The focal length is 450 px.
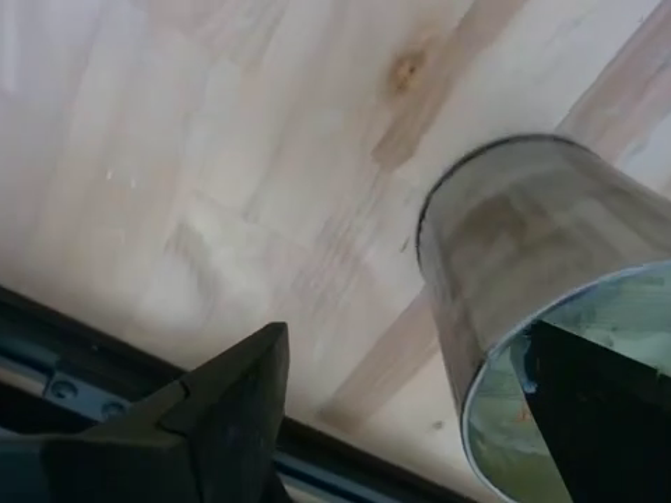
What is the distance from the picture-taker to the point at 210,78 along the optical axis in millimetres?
156

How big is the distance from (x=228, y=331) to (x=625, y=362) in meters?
0.167

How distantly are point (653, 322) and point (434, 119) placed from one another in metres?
0.092

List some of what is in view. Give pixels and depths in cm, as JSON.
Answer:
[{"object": "tin", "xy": [576, 292], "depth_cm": 8.4}]

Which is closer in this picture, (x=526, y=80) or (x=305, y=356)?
(x=526, y=80)

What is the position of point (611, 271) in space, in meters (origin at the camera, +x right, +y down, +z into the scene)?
(0.052, 0.004, 0.082)

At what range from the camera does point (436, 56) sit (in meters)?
0.147

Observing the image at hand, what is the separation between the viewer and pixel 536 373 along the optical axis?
93mm

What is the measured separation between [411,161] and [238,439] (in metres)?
0.118

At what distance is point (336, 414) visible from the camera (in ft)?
0.761

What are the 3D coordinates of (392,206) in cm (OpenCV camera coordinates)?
(2.2, -1.7, 17.3)

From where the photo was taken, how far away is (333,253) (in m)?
0.186

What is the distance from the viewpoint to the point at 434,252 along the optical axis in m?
0.148

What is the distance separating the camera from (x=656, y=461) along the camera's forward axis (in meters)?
0.060

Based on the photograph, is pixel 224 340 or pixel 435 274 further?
pixel 224 340

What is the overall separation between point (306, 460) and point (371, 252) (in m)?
0.114

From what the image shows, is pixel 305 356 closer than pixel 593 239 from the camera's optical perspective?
No

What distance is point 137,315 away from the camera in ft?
0.681
